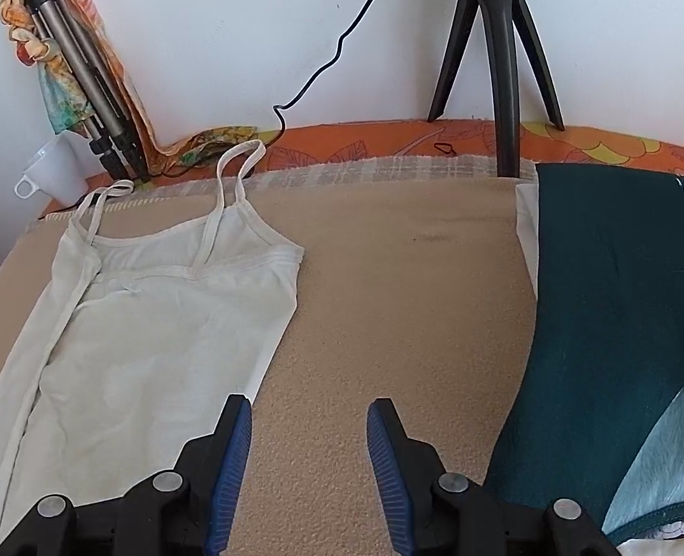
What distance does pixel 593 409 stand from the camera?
10.7 cm

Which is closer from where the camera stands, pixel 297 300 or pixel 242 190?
pixel 297 300

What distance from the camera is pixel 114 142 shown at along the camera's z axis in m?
0.425

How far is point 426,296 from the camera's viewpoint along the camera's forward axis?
0.228 meters

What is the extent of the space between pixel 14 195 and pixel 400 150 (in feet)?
2.731

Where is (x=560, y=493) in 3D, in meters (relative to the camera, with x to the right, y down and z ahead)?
(0.069, 0.064, 0.093)

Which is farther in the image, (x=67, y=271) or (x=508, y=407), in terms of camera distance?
(x=67, y=271)

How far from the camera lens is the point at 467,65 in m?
0.304

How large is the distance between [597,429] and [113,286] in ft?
1.151

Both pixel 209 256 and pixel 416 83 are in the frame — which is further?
pixel 416 83

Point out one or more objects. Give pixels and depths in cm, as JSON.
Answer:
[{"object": "white strappy cotton camisole", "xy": [149, 339], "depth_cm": 25.0}, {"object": "beige fleece blanket", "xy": [366, 301], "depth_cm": 23.6}]

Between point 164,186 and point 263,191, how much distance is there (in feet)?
0.509

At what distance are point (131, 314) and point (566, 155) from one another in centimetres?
38.7

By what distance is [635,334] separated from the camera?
12.3 cm

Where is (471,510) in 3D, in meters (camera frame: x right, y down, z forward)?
(0.028, 0.048, 0.068)

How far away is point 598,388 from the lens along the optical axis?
0.364ft

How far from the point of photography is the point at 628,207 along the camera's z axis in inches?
6.32

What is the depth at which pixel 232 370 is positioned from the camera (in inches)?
8.55
